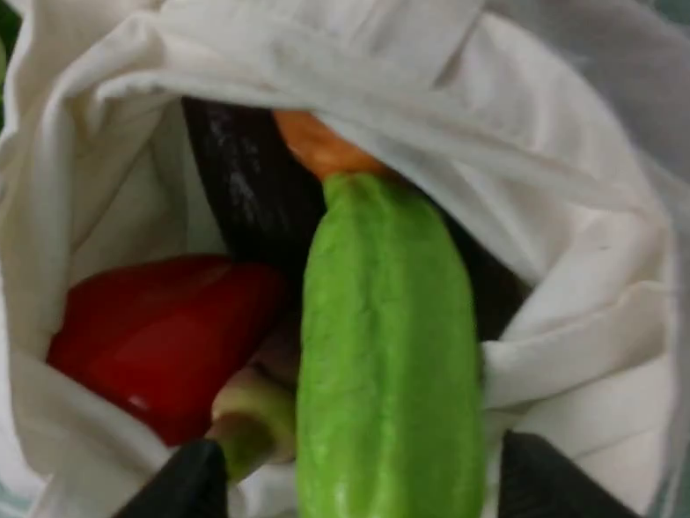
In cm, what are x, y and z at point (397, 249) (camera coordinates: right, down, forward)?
(1.3, -0.2, 20.6)

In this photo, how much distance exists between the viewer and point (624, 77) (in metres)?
0.282

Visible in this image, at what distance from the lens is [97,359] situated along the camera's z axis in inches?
8.79

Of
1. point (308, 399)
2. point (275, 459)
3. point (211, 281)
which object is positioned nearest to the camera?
point (308, 399)

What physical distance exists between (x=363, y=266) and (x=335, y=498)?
6.1 centimetres

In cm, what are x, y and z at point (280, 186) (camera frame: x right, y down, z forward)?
(-2.1, -2.4, 26.0)

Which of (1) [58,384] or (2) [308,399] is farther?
(1) [58,384]

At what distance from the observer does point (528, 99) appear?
19.1 centimetres

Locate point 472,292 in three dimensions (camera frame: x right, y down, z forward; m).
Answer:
(0.037, 0.010, 0.233)

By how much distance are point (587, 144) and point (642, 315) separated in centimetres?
4.4

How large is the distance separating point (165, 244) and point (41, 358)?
0.239ft

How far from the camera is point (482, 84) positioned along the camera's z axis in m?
0.195

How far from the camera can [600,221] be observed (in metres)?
0.197

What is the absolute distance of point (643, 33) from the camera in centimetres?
28.7

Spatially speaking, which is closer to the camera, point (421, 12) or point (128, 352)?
point (421, 12)

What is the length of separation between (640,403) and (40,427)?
6.03 inches

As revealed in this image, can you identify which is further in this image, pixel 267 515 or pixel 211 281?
pixel 211 281

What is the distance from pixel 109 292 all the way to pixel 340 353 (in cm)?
8.8

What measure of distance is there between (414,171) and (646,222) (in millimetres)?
60

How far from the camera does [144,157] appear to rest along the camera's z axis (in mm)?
269

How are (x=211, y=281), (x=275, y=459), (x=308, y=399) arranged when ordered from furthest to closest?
(x=211, y=281) > (x=275, y=459) > (x=308, y=399)

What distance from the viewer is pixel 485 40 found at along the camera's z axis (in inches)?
7.71

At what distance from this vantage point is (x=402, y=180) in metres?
0.229
